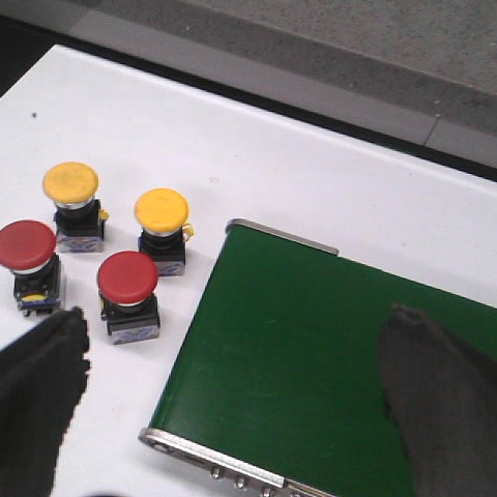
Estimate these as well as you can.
in the photo, does the red button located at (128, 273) have to go down or up to get to the yellow cap located at (71, 181)?
Up.
Would the yellow cap located at (71, 181) be too wide for fingers opened to 9 cm?
No.
Is the red button narrow enough for the fingers, given they open to 2 cm?
No.
